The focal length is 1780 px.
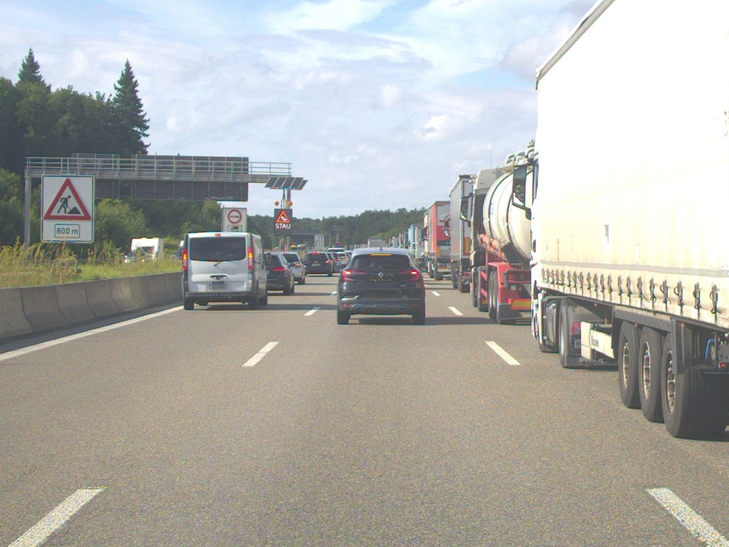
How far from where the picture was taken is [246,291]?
145 ft

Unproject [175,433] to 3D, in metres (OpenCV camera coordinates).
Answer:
(-1.55, 1.31, 14.69)

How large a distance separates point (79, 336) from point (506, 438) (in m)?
17.3

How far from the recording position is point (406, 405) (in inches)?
684

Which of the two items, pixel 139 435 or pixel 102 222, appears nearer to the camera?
pixel 139 435

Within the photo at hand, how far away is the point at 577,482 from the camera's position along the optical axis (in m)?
11.6

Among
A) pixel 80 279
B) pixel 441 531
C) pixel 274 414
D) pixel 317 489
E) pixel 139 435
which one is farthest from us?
pixel 80 279

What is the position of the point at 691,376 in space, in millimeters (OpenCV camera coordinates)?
(2539, 798, 13774)

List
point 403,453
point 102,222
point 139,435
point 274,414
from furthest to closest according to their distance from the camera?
point 102,222, point 274,414, point 139,435, point 403,453

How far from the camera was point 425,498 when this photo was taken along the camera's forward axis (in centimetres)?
1087

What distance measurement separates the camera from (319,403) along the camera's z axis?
57.9 ft

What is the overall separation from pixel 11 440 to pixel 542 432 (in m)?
4.32

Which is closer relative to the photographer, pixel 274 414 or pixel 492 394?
pixel 274 414

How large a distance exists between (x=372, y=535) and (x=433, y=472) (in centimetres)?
262

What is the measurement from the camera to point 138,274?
154ft

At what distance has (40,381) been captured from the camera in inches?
806

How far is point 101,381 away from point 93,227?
2256 cm

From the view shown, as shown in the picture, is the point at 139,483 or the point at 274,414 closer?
the point at 139,483

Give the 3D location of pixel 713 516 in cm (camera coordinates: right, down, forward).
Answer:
(200, 139, 1020)

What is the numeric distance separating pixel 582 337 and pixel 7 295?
41.2ft

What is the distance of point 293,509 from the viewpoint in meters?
10.4

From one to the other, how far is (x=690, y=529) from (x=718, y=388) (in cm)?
179

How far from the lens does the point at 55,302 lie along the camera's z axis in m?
34.8
